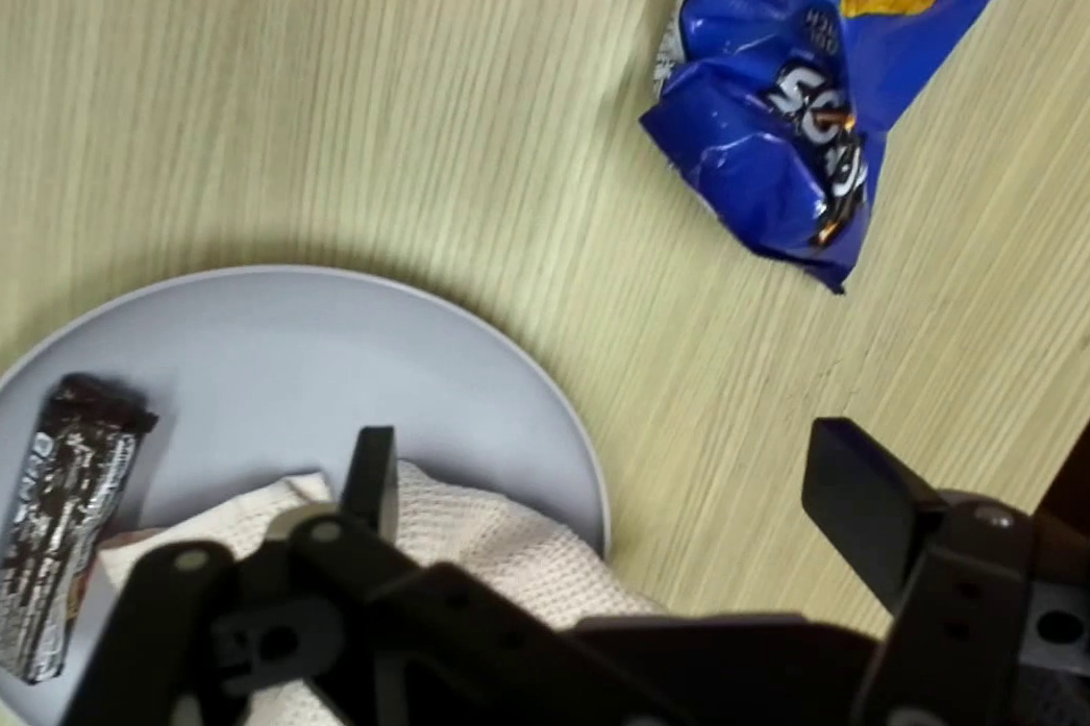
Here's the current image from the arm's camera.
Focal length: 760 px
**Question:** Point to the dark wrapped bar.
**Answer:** column 60, row 521

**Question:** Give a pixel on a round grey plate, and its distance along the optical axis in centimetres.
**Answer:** column 254, row 333, 28.0cm

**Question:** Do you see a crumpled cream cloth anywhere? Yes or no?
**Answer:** yes

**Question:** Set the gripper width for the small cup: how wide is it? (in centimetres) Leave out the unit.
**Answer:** can't see any small cup

